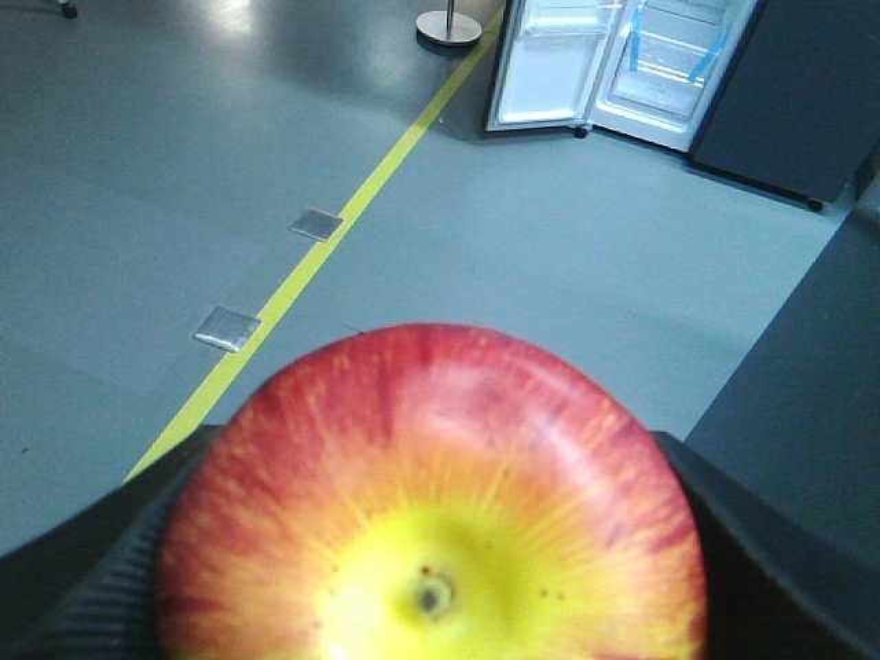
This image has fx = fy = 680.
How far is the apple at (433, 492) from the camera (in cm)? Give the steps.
Physical span ≈ 6.7 cm
Edges: (182, 492), (682, 492)
Apparent span = 682 - 182 = 500 px
Distance = focal length × physical span / apparent span = 680 × 6.7 / 500 = 9.1 cm
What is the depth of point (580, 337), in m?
1.749
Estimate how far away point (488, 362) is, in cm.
9.6
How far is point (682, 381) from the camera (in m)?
1.689
